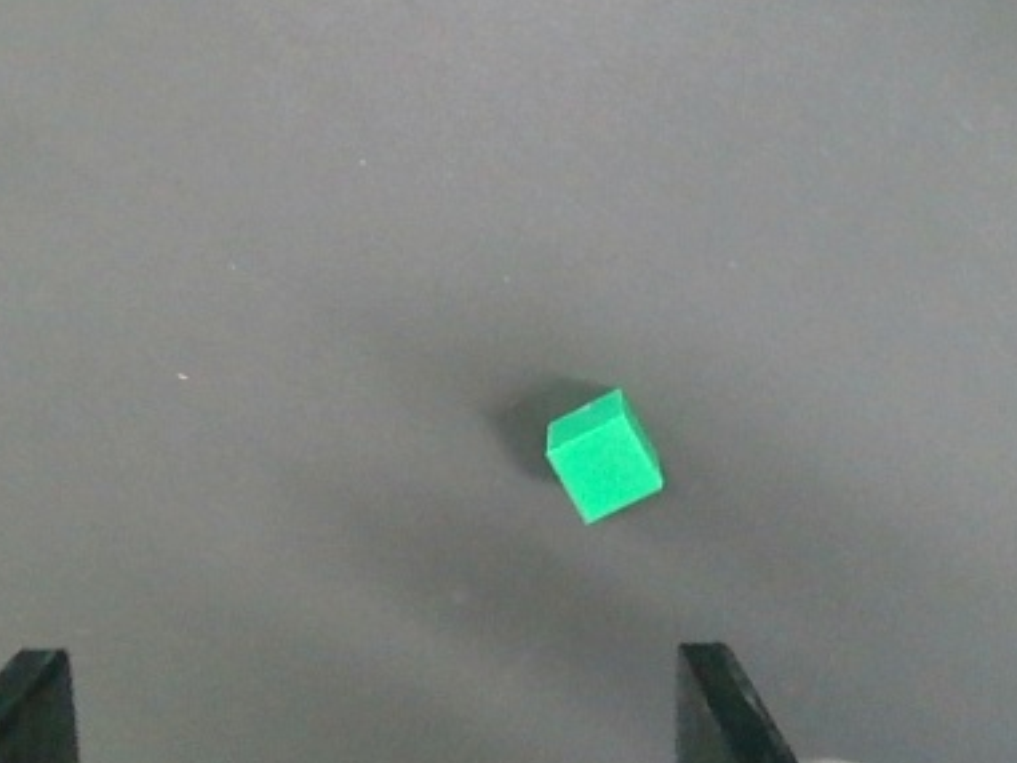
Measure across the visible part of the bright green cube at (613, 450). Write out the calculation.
Physical size ~ 3.9 cm
Endpoints: (559, 478), (645, 435)
Apparent size = sqrt((645 - 559)**2 + (478 - 435)**2) = 96 px
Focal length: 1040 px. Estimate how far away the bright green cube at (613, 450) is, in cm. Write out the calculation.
Distance from the camera = focal length * physical size / apparent size = 1040 * 3.9 / 96 = 42.2 cm
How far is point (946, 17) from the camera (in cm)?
39.3
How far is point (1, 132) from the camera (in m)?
0.441
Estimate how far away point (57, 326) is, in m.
0.462
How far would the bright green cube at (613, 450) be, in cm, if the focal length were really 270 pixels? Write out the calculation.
Distance from the camera = focal length * physical size / apparent size = 270 * 3.9 / 96 = 11.0 cm
